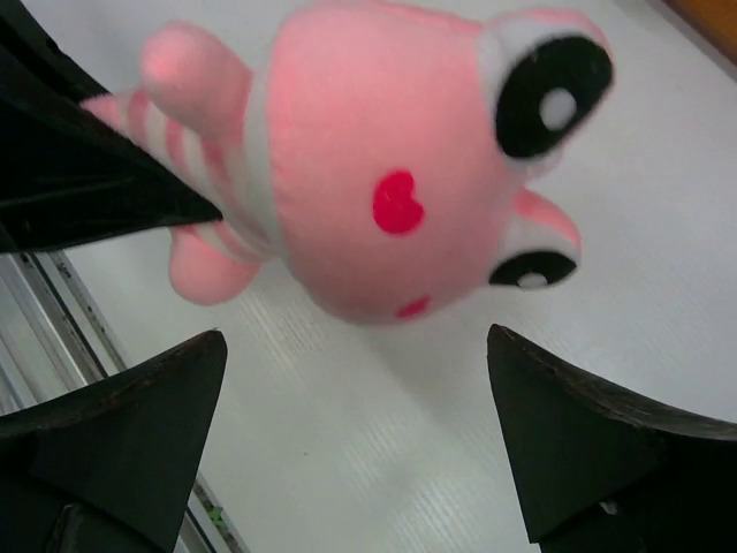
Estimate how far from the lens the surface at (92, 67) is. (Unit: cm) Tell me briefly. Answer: The surface at (92, 67) lies at roughly 40.0 cm from the camera.
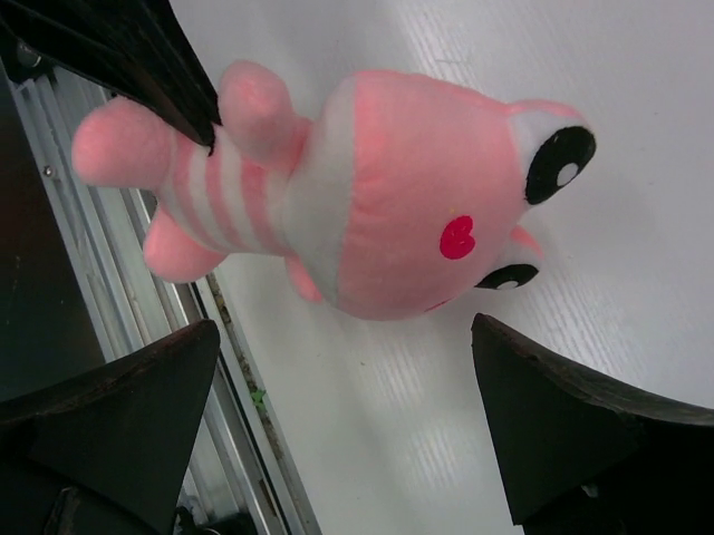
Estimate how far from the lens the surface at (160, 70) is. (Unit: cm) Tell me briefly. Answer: The surface at (160, 70) lies at roughly 14.7 cm from the camera.
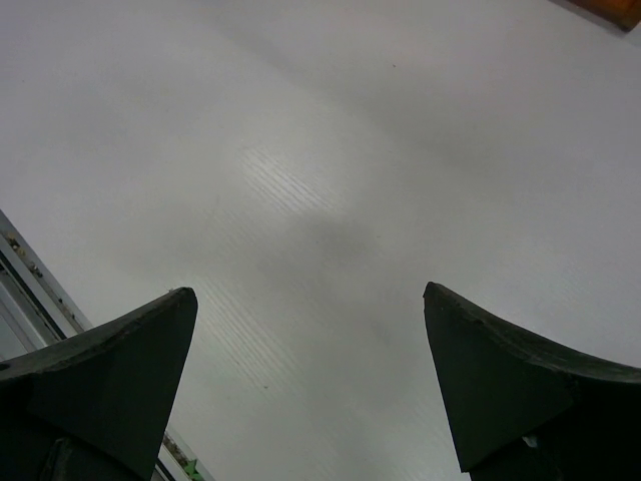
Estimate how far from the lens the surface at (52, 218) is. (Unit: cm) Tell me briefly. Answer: The surface at (52, 218) lies at roughly 38.4 cm from the camera.
